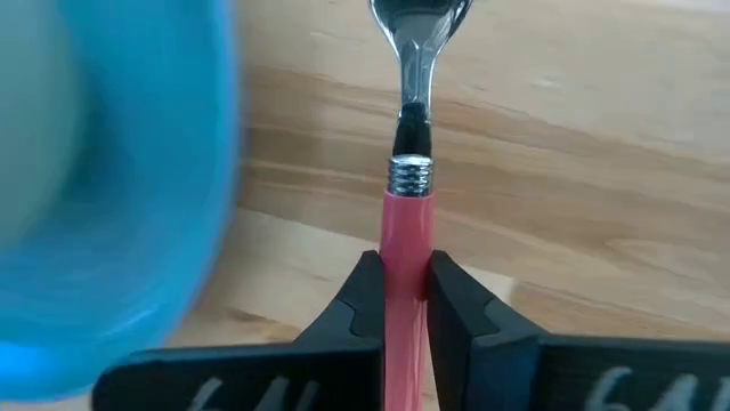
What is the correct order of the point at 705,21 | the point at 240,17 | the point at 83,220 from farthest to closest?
the point at 83,220 → the point at 240,17 → the point at 705,21

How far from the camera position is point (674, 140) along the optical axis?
11.0 centimetres

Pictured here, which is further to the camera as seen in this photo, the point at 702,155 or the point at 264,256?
the point at 264,256

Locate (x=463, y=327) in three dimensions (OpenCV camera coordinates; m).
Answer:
(0.017, 0.022, 0.068)

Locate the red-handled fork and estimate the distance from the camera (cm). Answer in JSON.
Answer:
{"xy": [407, 228], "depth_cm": 9.7}

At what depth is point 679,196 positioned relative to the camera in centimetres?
11.3

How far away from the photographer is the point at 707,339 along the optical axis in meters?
0.119

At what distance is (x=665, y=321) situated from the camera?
121mm

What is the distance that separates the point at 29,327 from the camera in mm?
157

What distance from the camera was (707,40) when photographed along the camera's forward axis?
10.3cm

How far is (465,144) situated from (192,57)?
10.2cm

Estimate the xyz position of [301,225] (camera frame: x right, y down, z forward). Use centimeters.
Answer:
(-2.6, 0.7, 14.2)

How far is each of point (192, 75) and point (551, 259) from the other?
14.3 cm

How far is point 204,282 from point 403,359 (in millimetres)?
98

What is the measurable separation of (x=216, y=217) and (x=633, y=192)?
0.475 ft

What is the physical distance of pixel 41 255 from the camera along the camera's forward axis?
6.32 inches

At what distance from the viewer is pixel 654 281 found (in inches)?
4.69

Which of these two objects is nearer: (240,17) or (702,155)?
(702,155)
